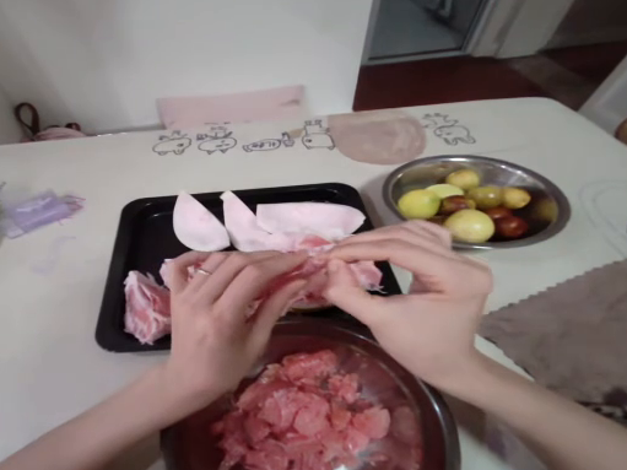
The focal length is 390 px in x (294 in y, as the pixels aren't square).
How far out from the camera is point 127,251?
1.469 feet

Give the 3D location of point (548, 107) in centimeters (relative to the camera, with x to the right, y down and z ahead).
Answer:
(39.7, -29.5, 77.8)

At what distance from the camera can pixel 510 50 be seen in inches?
99.25

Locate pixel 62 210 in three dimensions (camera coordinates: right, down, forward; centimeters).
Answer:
(-37.5, -5.0, 51.6)

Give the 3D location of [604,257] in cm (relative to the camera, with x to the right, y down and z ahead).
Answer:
(33.1, 3.6, 52.8)

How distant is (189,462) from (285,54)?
1.143 meters

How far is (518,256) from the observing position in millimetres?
520

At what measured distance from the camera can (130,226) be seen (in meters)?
0.477

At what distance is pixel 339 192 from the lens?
1.760ft

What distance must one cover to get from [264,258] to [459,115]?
0.650 metres

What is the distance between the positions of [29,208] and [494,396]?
0.608 metres

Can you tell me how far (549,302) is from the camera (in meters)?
0.472

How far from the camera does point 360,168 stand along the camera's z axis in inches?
24.76

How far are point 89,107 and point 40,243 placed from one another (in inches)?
32.34

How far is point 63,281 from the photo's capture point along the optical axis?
43.9 centimetres

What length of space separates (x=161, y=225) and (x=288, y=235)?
18.4 cm

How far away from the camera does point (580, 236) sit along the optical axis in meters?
0.548

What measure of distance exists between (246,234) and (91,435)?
0.319 meters
